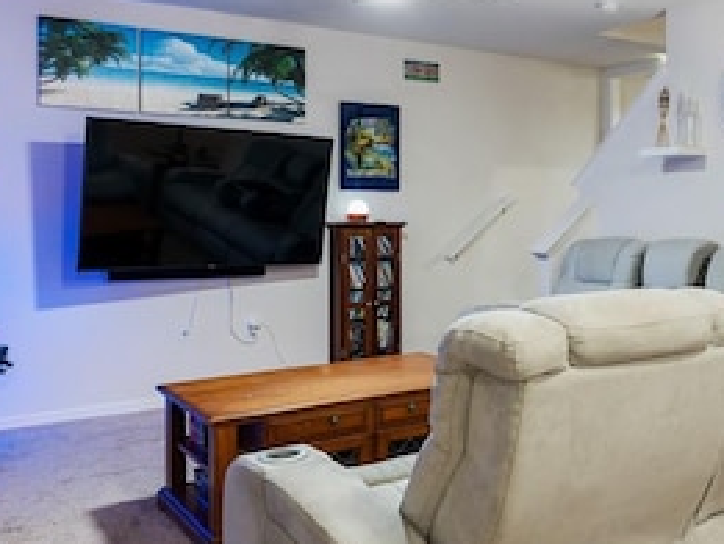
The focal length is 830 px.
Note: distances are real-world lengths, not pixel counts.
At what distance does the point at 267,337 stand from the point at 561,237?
2094 mm

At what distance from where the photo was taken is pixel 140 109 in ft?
17.7

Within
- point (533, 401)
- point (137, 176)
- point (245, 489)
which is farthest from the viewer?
point (137, 176)

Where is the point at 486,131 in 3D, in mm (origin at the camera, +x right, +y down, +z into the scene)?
(1004, -1114, 6481)

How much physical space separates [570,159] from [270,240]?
273cm

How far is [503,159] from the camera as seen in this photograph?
656 centimetres

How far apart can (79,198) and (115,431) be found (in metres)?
1.37

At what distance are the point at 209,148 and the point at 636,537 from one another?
13.4 ft

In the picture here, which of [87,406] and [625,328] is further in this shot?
[87,406]

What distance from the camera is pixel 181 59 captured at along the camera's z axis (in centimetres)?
548

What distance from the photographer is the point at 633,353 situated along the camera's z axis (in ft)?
4.89

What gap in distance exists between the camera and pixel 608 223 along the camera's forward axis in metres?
5.46

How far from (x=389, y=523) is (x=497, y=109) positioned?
5260mm

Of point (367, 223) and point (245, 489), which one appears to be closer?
point (245, 489)

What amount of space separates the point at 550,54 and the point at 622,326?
17.6ft

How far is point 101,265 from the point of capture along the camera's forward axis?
510cm

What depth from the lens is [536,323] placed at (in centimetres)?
143

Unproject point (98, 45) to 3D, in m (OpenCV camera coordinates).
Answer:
(-1.49, -1.34, 5.29)

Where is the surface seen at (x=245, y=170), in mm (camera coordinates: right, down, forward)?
(-682, -640, 5439)

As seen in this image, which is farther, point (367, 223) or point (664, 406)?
point (367, 223)

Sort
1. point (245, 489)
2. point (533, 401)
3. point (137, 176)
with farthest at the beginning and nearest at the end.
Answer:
point (137, 176), point (245, 489), point (533, 401)

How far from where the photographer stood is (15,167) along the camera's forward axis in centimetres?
513

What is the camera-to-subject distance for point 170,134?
5.18m
